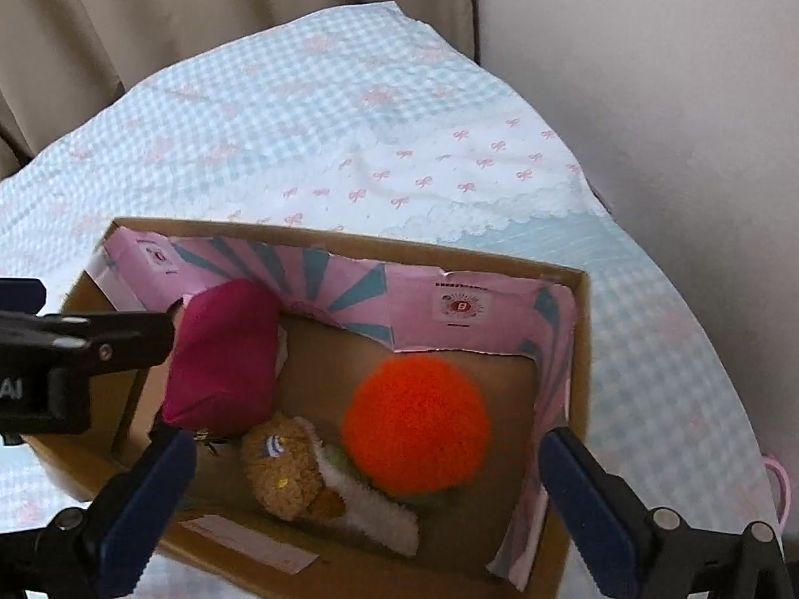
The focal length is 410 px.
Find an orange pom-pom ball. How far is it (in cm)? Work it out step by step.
Pixel: (416, 430)
Edges: (369, 477), (468, 377)
Apparent size = √((468 − 369)² + (477 − 377)²) = 141 px
Actual size ≈ 7.0 cm
Distance from the camera = focal length × actual size ÷ apparent size = 410 × 7.0 ÷ 141 = 20.4 cm
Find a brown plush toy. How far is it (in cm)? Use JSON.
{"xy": [281, 465], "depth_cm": 20.8}
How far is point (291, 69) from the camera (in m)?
0.47
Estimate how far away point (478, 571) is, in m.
0.19
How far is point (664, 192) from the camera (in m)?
0.37
